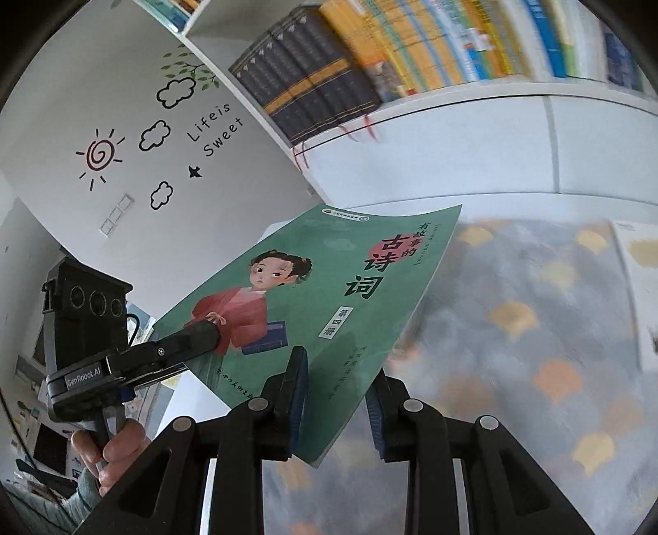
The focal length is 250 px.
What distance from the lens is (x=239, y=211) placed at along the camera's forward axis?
1.536 metres

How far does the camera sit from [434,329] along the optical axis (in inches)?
11.04

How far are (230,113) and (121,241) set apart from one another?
3.756 ft

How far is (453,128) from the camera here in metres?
0.292

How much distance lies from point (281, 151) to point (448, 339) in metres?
1.927

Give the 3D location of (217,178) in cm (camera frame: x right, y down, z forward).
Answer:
(-73.5, -71.9, 139.1)

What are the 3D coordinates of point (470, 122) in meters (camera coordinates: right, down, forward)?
(0.203, -0.247, 0.269)

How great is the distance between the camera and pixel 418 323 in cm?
29.8

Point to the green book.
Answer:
(313, 296)

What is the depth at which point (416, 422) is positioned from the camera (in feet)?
0.221

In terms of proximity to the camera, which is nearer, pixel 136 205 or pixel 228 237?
pixel 136 205

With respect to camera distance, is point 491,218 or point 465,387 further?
point 491,218

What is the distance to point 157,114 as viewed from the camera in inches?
39.11

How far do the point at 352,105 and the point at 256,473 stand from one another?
1.529 ft

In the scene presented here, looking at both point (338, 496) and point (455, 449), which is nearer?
point (455, 449)

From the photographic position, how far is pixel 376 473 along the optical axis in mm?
217

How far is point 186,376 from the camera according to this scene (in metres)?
0.548

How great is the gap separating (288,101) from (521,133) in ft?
1.321
